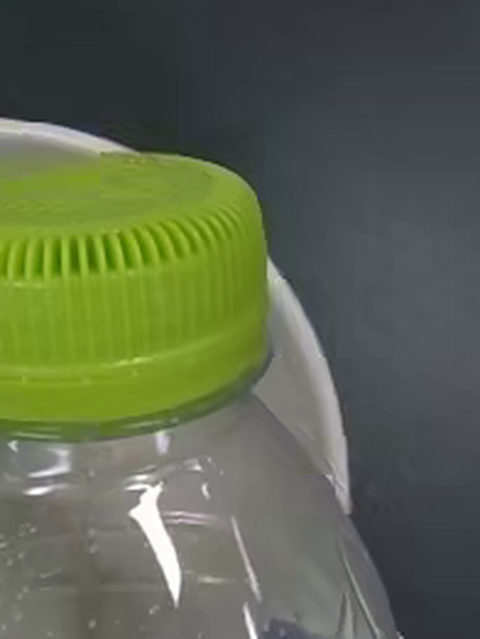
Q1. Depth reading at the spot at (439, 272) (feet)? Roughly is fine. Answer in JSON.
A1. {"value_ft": 4}

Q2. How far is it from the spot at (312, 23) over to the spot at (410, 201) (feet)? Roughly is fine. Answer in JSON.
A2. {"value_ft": 1}

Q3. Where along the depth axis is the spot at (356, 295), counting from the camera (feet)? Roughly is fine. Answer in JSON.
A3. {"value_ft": 4}

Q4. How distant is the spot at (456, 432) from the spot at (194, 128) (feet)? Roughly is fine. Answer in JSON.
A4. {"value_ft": 2}

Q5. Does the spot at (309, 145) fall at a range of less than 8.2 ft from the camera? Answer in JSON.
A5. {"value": true}

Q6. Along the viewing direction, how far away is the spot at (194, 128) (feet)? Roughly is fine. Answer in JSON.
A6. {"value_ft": 4}

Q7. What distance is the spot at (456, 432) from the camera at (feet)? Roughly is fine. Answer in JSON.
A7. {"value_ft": 4}

